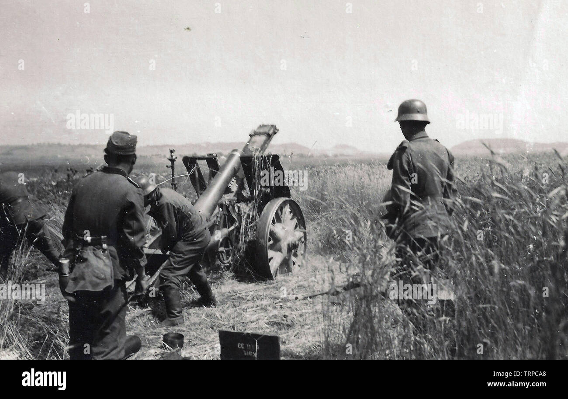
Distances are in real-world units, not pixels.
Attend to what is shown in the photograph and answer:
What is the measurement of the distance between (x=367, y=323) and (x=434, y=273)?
592 mm

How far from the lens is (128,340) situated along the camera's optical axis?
3.55 meters

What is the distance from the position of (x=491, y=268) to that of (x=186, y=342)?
111 inches

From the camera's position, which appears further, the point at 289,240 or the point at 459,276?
the point at 289,240

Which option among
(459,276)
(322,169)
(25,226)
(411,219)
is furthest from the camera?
(322,169)

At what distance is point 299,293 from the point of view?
5.27 metres

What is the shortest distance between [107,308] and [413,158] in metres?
2.72

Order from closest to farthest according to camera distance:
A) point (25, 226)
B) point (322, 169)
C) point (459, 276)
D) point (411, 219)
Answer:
point (459, 276) < point (411, 219) < point (25, 226) < point (322, 169)

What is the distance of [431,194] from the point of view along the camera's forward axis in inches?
145

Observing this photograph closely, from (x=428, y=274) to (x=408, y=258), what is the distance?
1.21 feet

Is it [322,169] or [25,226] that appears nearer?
[25,226]

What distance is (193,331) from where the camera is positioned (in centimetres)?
439

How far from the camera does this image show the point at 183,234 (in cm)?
466

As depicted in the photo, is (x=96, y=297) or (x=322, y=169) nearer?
(x=96, y=297)

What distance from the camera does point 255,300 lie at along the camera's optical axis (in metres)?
5.15

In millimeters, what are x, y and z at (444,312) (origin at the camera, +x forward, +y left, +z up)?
(2938, -1083, -762)

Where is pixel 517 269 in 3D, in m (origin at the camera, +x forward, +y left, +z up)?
(2.76, -1.48, -0.44)

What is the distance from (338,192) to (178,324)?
14.3ft

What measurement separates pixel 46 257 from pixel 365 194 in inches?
204

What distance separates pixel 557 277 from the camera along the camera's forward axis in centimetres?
256

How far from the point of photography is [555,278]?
100 inches

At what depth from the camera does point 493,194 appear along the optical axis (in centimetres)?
260

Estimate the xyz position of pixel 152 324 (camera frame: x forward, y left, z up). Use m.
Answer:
(4.53, 1.37, -1.30)
